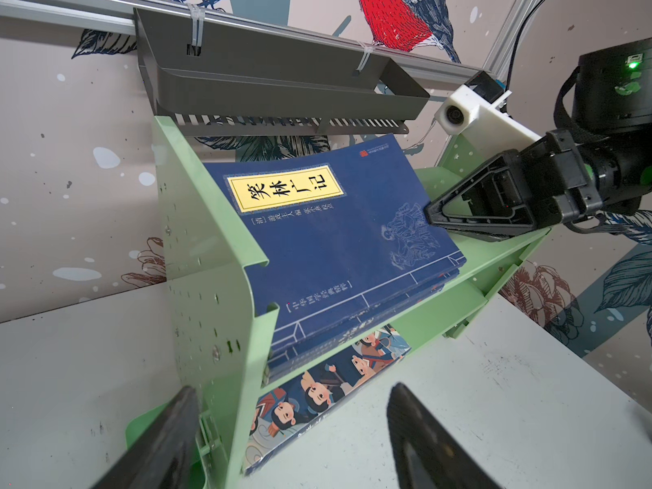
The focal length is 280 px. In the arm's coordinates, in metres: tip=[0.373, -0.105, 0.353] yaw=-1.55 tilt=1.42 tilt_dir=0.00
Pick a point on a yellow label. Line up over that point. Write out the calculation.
Yellow label: at (267, 190)
Where the gripper would land: below the image
Gap right in the image ≈ -0.015 m
Gap up in the image ≈ 0.135 m
Image right, in the arm's axes = (cos(yaw), sin(yaw)) = (cos(-1.55), sin(-1.55)) = (0.021, -1.000)
Image up, in the arm's axes = (-sin(yaw), cos(yaw)) = (1.000, 0.021)
Move = gap right × image right + gap up × image up = -0.015 × (0.021, -1.000) + 0.135 × (1.000, 0.021) = (0.135, 0.018) m
Goal = tip + move = (0.373, -0.105) + (0.135, 0.018) = (0.508, -0.087) m
Distance to move = √(0.135² + 0.018²) = 0.136 m
Lined up already (within 0.02 m)? 0.136 ≥ 0.02, so no
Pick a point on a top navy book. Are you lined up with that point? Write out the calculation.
Top navy book: at (329, 209)
Where the gripper would land: below the image
Gap right in the image ≈ 0.033 m
Gap up in the image ≈ 0.135 m
Image right, in the arm's axes = (cos(yaw), sin(yaw)) = (cos(-1.55), sin(-1.55)) = (0.021, -1.000)
Image up, in the arm's axes = (-sin(yaw), cos(yaw)) = (1.000, 0.021)
Move = gap right × image right + gap up × image up = 0.033 × (0.021, -1.000) + 0.135 × (1.000, 0.021) = (0.136, -0.030) m
Goal = tip + move = (0.373, -0.105) + (0.136, -0.030) = (0.509, -0.135) m
Distance to move = √(0.136² + (-0.030)²) = 0.139 m
Lined up (within 0.02 m)? 0.139 ≥ 0.02, so no
